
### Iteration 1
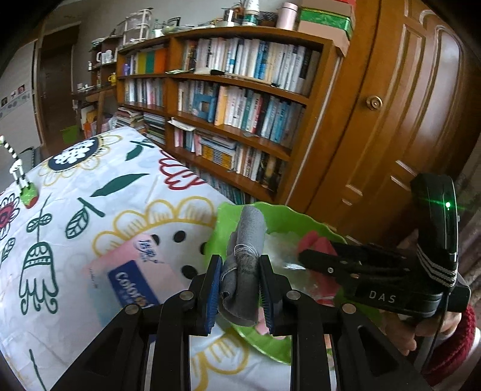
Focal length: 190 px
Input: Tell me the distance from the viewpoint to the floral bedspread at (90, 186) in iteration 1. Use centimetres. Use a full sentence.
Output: Looking through the camera, the floral bedspread at (90, 186) in iteration 1 is about 24.8 cm away.

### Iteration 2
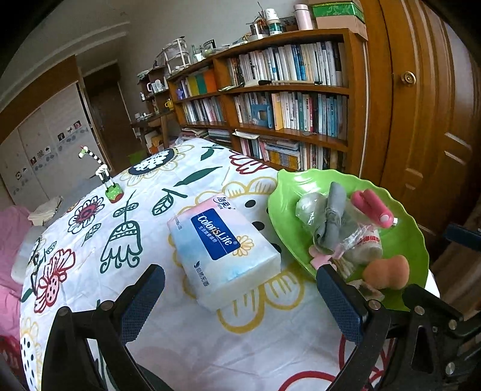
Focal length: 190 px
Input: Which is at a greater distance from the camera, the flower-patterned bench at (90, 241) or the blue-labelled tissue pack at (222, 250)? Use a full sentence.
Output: In terms of distance to the camera, between the flower-patterned bench at (90, 241) and the blue-labelled tissue pack at (222, 250) the larger belongs to the flower-patterned bench.
